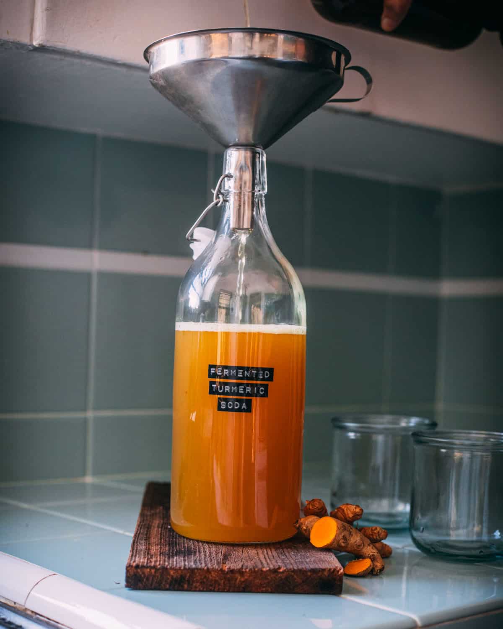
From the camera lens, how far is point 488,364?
1492 millimetres

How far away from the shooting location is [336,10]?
0.95 meters

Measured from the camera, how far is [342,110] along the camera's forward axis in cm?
102

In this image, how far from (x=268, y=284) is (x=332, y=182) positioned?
710mm

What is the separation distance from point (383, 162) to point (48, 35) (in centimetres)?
72

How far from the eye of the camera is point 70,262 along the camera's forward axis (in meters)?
1.15

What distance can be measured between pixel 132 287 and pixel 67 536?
18.3 inches

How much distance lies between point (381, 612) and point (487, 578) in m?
0.16

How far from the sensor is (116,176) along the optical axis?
1.18m

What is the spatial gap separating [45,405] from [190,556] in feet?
1.70

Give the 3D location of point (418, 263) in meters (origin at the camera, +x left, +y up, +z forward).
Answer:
(-0.33, 0.10, 1.54)

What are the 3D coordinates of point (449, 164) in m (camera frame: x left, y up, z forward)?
(-0.34, 0.26, 1.36)

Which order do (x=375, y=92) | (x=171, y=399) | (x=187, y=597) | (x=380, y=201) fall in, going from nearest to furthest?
(x=187, y=597) < (x=375, y=92) < (x=171, y=399) < (x=380, y=201)

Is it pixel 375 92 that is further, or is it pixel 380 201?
pixel 380 201

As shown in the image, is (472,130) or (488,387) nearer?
(472,130)

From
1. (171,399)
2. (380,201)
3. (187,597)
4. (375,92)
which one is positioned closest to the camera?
(187,597)

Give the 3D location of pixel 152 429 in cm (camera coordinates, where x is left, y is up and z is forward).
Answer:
(15, -18, 121)

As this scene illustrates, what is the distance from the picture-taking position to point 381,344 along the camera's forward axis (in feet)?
4.86

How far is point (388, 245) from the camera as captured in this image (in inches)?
58.9

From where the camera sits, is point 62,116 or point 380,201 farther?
point 380,201

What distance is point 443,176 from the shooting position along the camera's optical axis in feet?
4.84

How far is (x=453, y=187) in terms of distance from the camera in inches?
61.4

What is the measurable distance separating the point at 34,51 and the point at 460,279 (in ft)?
3.25
